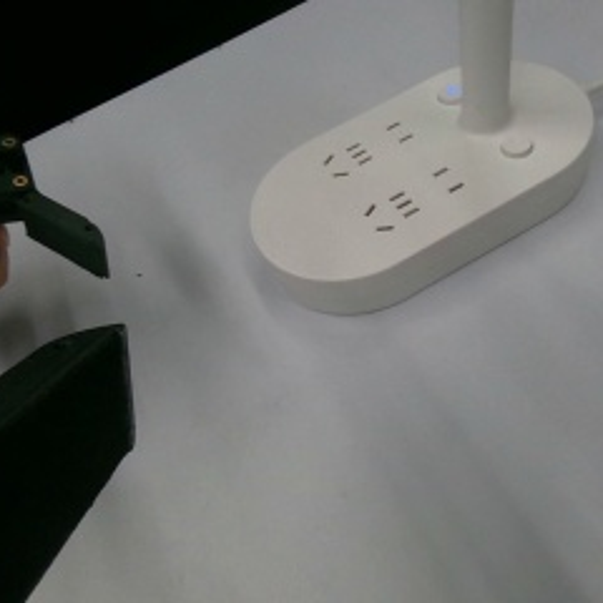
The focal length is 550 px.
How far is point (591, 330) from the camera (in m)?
0.23
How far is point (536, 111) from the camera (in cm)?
26.5
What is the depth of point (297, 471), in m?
0.23
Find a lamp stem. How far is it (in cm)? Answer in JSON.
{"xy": [483, 64], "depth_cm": 23.6}
